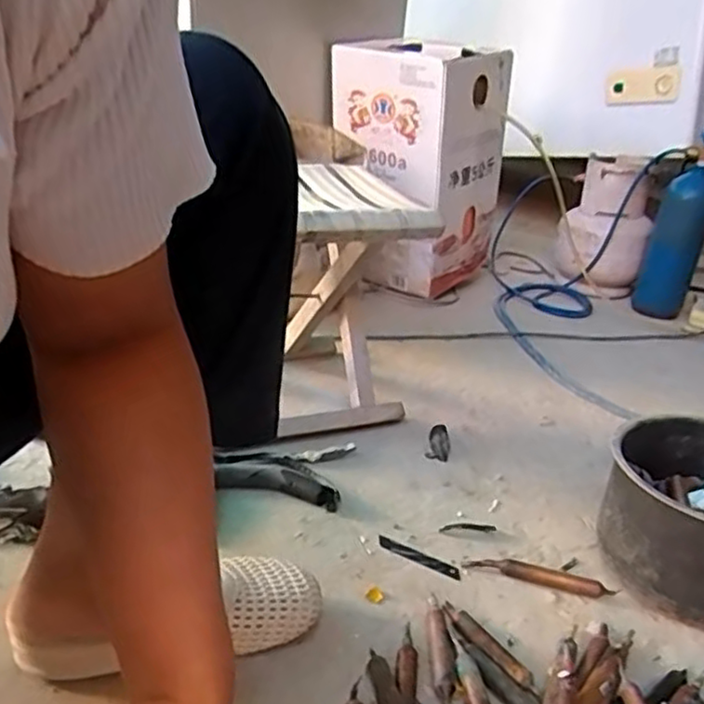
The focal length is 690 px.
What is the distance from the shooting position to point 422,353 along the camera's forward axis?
3.849 ft

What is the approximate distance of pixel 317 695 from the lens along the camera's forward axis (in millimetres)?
554

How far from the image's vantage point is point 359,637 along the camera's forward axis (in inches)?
24.06

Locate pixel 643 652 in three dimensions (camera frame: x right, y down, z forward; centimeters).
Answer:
(28.0, 28.8, 60.8)

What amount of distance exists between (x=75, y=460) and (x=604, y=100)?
152.6 centimetres

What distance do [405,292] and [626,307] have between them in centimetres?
46.8

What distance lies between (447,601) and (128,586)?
15.82 inches

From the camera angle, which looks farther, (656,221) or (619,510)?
(656,221)

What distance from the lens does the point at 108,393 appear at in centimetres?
34.7

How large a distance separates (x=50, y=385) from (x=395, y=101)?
101.0 cm

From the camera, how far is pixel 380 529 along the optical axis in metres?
0.756

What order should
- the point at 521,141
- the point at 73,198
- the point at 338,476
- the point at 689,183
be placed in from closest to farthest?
the point at 73,198, the point at 338,476, the point at 689,183, the point at 521,141

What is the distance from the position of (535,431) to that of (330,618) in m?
0.474

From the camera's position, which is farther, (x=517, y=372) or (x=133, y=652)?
(x=517, y=372)

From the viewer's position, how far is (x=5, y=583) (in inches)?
25.43

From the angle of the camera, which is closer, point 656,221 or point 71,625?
point 71,625

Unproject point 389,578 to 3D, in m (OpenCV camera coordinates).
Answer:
(0.039, 0.236, 0.684)

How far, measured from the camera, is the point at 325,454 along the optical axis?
86.0cm

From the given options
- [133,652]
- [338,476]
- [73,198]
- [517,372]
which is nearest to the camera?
[73,198]

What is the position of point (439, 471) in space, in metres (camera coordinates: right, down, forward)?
(0.114, 0.156, 0.873)

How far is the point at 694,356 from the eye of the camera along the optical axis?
130.3cm

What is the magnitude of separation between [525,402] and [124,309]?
2.682 ft

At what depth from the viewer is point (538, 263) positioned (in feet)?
5.479
